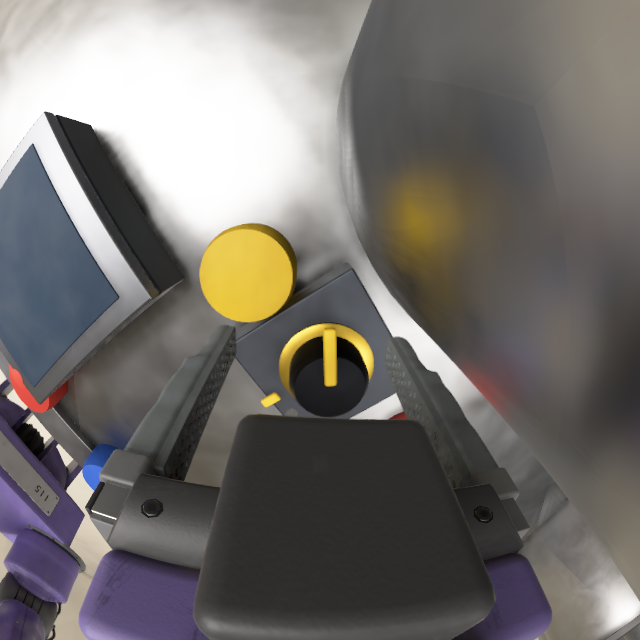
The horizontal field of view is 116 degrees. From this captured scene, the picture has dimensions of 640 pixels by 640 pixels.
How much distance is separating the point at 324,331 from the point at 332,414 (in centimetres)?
6.6

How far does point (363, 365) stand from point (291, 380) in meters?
0.050

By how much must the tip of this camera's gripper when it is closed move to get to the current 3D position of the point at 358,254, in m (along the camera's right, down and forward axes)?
(0.034, -0.065, 0.074)

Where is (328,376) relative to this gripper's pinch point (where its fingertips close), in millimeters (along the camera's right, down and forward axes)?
(10, 22, 31)

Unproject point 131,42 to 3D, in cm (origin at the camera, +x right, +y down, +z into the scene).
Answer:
(-16.3, -24.0, 16.2)

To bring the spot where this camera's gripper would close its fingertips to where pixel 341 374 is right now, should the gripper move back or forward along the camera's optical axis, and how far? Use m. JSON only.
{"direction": "forward", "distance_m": 0.035}

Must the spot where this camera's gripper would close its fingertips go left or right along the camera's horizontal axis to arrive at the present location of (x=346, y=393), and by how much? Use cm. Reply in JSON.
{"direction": "right", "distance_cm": 2.2}

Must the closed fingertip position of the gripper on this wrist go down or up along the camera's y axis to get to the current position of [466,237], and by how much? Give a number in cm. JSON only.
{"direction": "up", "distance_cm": 3.3}

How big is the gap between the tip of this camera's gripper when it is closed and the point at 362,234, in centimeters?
9.1

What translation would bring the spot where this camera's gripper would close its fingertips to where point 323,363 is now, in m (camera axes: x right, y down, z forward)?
(0.007, 0.014, 0.034)

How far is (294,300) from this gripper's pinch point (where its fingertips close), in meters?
0.068

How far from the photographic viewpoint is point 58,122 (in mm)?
142

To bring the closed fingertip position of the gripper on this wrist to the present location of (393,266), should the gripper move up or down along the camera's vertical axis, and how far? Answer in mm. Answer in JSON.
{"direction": "up", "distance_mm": 42}

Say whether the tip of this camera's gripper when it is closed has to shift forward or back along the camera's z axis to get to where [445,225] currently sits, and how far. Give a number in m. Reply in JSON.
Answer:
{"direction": "back", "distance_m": 0.092}

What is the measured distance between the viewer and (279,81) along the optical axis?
0.192 m

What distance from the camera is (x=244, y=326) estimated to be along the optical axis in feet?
0.823

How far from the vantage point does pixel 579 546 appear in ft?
1.085

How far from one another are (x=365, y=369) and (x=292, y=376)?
1.96 inches

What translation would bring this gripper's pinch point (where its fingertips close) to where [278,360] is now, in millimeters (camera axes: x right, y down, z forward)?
(-27, 17, 67)

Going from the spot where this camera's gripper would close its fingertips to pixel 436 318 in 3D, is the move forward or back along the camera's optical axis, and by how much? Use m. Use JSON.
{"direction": "back", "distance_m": 0.042}
